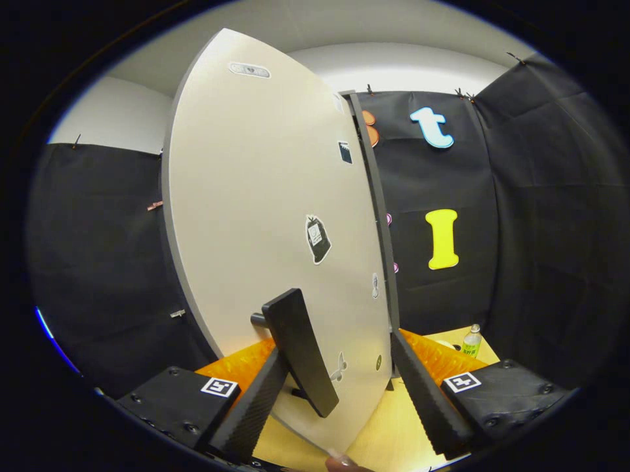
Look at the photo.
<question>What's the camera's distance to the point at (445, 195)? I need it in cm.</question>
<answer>~76.8 cm</answer>
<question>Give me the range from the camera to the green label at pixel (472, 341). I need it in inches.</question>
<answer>~15.9 in</answer>
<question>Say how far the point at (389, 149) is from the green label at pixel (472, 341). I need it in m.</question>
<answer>~0.859 m</answer>
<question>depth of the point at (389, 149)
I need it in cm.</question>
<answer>~79.7 cm</answer>
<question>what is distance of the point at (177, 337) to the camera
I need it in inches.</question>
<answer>~34.2 in</answer>
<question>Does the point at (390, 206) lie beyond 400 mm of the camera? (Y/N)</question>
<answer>Y</answer>
